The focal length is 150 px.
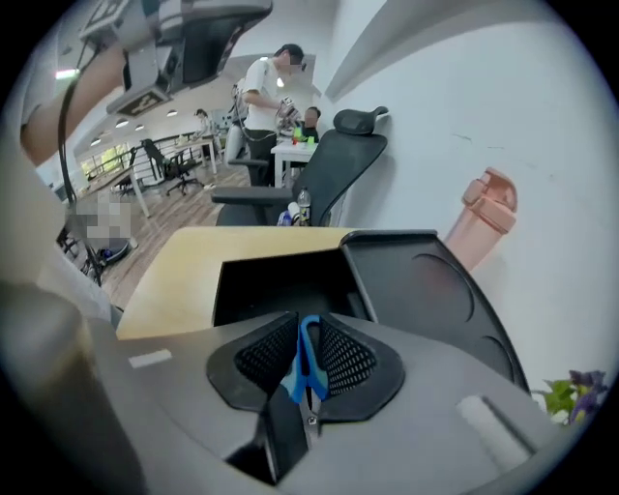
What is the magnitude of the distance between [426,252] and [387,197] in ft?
1.75

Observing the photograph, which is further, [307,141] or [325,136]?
[307,141]

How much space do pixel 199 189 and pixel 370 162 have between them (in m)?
2.48

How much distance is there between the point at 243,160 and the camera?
0.74 m

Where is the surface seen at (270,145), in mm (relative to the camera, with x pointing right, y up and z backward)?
(-334, 797, -1041)

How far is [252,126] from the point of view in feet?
3.00

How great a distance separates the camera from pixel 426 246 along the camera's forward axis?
14.9cm

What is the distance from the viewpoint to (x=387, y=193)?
0.59 m

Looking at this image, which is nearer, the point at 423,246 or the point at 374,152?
the point at 423,246

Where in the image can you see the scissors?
(305, 363)

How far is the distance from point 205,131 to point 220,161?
2.710 feet

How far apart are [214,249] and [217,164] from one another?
13.089ft

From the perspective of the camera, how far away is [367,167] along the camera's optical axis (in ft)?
1.65

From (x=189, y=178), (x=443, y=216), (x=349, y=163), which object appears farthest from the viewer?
(x=189, y=178)

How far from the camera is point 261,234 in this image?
0.24 meters

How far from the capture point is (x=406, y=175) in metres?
0.46

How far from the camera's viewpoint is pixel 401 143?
1.495 ft

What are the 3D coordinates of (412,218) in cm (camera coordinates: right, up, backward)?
(34.8, 8.6, -44.1)
